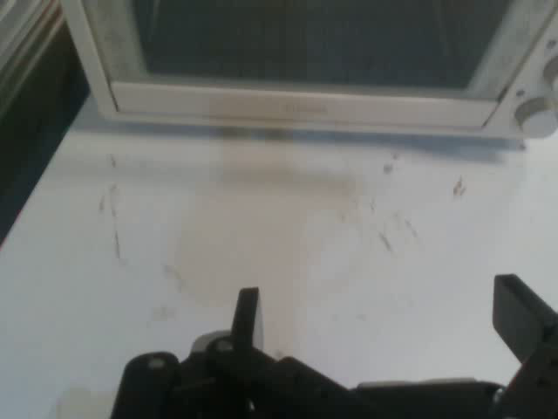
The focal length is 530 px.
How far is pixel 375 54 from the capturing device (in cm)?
51.4

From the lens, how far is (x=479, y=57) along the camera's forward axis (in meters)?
0.494

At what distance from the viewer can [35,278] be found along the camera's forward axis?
1.576 ft

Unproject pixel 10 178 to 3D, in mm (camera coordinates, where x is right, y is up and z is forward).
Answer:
(-276, 31, 546)

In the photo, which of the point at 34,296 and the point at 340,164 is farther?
the point at 340,164

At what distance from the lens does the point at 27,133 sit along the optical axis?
0.567m

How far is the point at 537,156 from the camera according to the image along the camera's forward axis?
58.7 centimetres

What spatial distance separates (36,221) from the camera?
1.675 feet

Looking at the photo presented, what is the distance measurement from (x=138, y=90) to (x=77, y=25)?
0.086m

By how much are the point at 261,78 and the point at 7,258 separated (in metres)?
0.293

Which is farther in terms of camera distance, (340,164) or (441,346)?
(340,164)

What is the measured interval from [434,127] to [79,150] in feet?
1.234

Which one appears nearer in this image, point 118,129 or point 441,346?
point 441,346

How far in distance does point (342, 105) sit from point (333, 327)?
0.222 meters

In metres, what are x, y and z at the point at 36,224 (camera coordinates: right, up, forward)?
(-0.232, -0.015, 0.508)

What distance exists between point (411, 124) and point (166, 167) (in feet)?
0.862

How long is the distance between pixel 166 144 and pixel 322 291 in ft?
0.764

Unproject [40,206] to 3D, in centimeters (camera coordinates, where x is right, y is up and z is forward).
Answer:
(-23.4, 0.2, 52.1)

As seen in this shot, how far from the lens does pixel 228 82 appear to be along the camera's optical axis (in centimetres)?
52.4

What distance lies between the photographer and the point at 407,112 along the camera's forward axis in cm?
54.5

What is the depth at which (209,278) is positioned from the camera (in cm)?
48.9
